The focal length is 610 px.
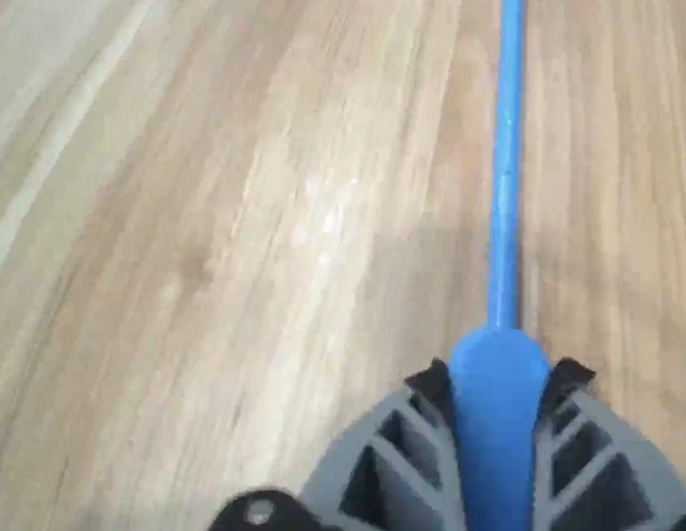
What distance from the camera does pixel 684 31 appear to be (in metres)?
0.17

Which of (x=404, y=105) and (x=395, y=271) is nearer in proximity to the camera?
(x=395, y=271)

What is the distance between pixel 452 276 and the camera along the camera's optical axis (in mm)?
137

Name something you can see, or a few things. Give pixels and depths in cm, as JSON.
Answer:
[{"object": "bright blue fly swatter", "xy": [512, 72], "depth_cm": 16.4}]

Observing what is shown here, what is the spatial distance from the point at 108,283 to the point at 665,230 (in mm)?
133

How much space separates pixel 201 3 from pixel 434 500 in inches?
6.93

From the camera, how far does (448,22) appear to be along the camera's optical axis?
0.18 m

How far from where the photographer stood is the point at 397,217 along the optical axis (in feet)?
0.48

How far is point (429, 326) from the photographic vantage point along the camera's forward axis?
0.432 ft

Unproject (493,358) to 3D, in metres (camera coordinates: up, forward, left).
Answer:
(-0.018, 0.114, -0.028)

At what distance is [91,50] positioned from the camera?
0.20 meters

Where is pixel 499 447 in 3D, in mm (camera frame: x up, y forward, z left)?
(-33, 105, -27)

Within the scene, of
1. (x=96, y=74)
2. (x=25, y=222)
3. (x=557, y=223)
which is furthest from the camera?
(x=96, y=74)

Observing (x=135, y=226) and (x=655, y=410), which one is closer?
(x=655, y=410)

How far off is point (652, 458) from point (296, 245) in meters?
0.09

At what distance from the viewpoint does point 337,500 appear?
84mm

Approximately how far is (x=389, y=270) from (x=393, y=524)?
6.3 cm

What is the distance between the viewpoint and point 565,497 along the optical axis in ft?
0.25
